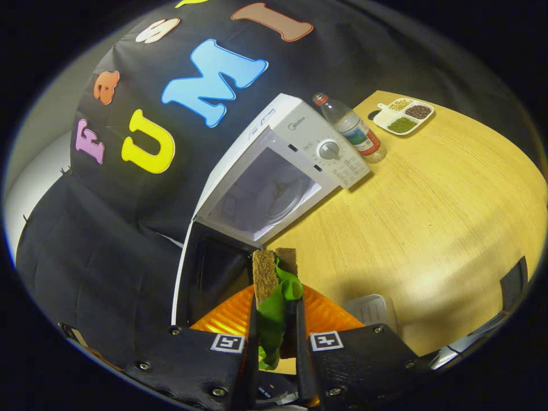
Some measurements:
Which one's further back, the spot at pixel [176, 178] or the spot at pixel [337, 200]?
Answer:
the spot at pixel [176, 178]
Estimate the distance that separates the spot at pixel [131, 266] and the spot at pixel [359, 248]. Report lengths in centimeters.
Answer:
112.8 cm
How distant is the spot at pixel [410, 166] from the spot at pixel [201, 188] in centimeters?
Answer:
84.7 cm
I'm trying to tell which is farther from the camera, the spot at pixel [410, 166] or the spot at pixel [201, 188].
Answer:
the spot at pixel [201, 188]
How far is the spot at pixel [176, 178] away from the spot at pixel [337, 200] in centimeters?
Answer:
74.8 cm
